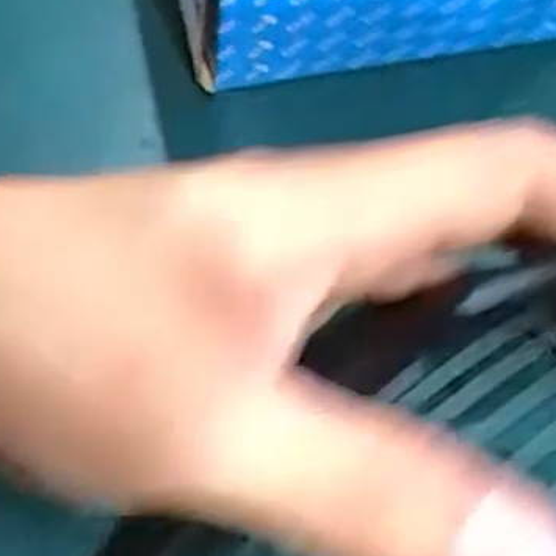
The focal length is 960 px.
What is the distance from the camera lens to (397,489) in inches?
6.07

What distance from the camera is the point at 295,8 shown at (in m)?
0.256

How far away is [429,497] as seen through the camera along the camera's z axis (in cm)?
15.5

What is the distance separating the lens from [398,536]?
15.4 cm

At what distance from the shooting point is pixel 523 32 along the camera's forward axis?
0.298 m

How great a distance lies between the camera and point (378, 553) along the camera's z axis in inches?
6.08

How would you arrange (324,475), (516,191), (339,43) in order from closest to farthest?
1. (324,475)
2. (516,191)
3. (339,43)

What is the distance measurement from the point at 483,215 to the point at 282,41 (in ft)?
0.342

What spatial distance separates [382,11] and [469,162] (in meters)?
0.098

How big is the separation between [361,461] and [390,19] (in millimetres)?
155

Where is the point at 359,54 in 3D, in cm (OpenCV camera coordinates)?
(2.5, -6.8, 28.6)

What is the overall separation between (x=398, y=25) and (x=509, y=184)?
0.341ft

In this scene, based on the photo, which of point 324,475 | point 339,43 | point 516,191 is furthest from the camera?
point 339,43

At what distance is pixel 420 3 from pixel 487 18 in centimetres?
2.9

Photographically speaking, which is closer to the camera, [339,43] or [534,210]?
[534,210]

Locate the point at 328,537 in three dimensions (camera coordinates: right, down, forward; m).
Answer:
(0.007, 0.040, 0.154)

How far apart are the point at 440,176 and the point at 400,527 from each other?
0.211 ft

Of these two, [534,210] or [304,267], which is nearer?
[304,267]

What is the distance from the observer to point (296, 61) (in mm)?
282

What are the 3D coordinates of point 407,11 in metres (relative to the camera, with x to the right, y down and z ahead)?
(0.037, -0.075, 0.268)

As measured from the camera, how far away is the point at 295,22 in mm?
262

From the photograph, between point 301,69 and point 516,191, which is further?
point 301,69

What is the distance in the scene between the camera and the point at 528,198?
189 mm
